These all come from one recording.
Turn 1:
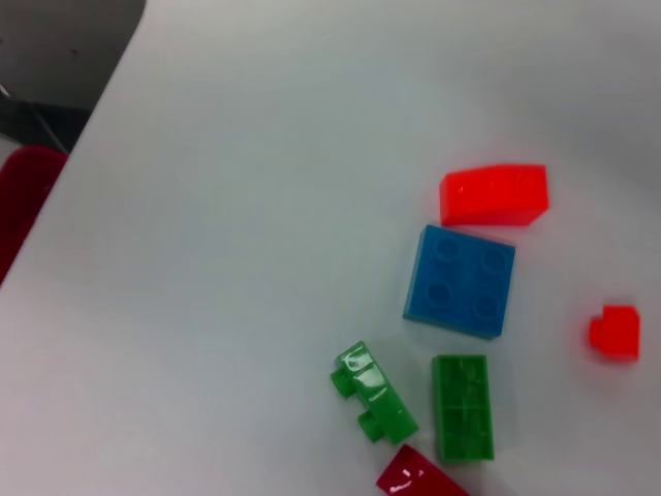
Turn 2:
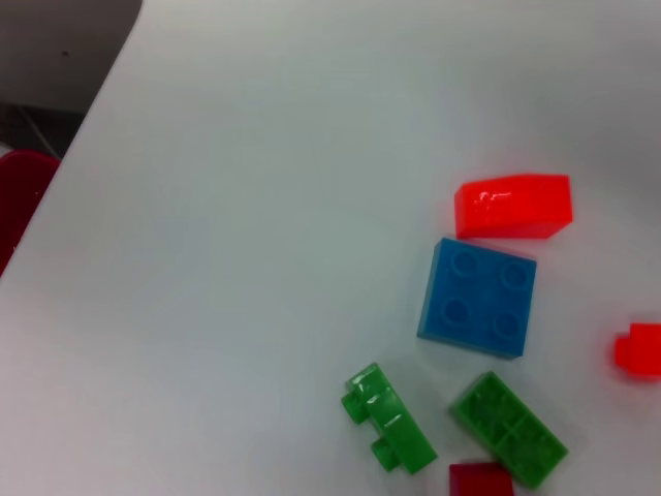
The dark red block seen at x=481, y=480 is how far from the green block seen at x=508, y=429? Roughly 16 mm
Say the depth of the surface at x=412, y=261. Roughly 202 mm
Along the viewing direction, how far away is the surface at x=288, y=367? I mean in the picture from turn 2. Roughly 191 mm
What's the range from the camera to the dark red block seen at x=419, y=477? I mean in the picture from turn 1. Roughly 189 mm
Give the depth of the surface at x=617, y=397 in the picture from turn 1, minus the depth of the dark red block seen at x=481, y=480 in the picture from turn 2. 29 mm
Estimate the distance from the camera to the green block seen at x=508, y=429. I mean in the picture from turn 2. Roughly 182 mm
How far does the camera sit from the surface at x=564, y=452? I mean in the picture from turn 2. Roughly 182 mm
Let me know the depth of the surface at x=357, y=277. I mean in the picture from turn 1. Roughly 211 mm
